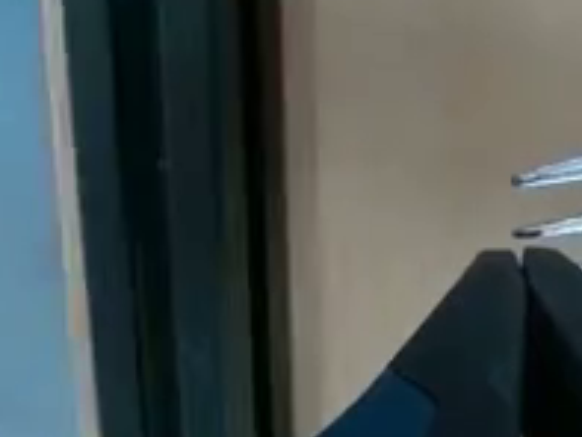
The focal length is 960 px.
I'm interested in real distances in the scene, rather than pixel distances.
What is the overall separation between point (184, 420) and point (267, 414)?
0.013 metres

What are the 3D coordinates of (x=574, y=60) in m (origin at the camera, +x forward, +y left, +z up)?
(0.115, -0.035, 0.020)

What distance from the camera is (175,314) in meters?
0.130

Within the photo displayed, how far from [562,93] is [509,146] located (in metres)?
0.010

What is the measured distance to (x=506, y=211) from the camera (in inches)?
4.91

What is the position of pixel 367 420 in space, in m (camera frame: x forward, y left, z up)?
(0.067, -0.005, -0.014)

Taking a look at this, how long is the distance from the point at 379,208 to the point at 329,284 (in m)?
0.014

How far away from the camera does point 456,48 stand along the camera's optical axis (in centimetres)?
12.0

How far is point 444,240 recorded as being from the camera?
0.130 m

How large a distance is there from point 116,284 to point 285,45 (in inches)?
1.50

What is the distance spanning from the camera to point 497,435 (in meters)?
0.064

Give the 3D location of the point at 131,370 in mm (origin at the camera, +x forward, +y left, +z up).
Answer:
(132, 20, -20)

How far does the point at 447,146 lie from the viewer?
0.125 meters

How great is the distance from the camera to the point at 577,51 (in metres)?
0.114

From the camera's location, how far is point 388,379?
0.073m

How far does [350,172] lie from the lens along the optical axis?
13.2 cm
